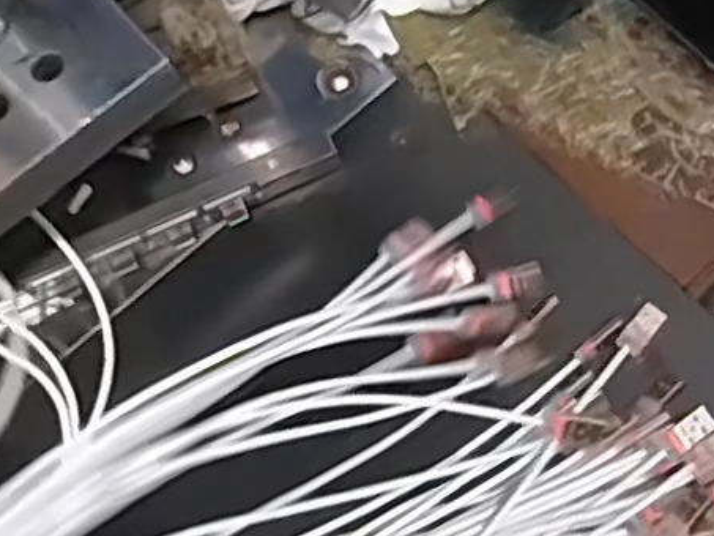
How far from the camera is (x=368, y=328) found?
0.40 m

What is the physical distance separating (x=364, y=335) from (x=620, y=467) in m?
0.12

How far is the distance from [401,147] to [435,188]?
2.9cm

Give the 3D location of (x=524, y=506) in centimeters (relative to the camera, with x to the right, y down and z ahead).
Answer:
(7.1, 10.0, 37.2)

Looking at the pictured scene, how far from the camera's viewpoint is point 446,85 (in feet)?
1.52

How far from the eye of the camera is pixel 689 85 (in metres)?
0.44

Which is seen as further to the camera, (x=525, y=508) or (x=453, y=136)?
(x=453, y=136)

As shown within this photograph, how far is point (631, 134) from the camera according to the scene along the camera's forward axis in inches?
17.18

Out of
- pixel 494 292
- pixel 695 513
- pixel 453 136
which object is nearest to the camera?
pixel 695 513

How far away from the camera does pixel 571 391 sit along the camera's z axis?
0.40 m

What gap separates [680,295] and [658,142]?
8.0cm

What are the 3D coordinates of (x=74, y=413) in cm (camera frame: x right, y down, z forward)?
(-12.6, 6.6, 43.6)

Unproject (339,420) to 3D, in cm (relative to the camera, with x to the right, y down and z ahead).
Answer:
(-0.6, 6.3, 38.3)

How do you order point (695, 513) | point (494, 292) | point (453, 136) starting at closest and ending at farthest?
point (695, 513) → point (494, 292) → point (453, 136)

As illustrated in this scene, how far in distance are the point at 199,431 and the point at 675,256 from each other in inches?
9.09

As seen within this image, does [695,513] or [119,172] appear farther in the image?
[119,172]

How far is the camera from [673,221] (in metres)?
0.42

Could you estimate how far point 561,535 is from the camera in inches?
14.87

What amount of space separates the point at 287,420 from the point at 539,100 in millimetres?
206

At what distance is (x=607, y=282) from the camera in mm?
423

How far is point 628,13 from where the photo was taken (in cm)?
45.5

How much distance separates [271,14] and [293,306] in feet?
0.60
